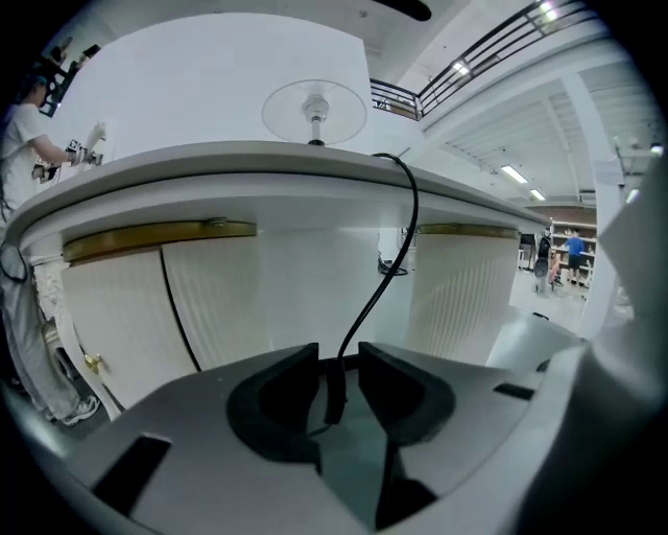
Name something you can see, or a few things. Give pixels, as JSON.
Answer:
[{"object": "cord", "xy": [411, 225]}, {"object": "person", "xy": [26, 158]}, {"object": "slim dark inline switch", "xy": [334, 390]}]

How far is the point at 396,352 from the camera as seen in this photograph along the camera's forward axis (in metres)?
0.081

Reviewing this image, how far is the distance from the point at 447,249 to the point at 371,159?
0.309 meters

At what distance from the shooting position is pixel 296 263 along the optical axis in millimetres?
629

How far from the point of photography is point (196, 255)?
15.1cm

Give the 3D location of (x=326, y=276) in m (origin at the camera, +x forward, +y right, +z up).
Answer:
(0.664, -0.041, -0.039)

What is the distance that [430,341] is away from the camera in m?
0.354

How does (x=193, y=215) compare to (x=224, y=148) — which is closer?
(x=224, y=148)

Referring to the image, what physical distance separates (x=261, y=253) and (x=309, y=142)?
0.454 metres

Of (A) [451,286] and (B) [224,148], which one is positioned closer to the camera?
(B) [224,148]

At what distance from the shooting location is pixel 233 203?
0.328 ft

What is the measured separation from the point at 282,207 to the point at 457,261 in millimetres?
347

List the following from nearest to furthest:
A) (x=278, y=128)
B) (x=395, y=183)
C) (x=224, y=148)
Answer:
1. (x=224, y=148)
2. (x=395, y=183)
3. (x=278, y=128)

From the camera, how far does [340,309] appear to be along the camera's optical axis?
70.9 cm

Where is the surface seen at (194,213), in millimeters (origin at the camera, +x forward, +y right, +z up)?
(112, -130, 49)

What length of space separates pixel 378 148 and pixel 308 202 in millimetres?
3340

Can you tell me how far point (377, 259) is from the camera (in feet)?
2.319

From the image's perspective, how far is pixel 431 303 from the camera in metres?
0.351
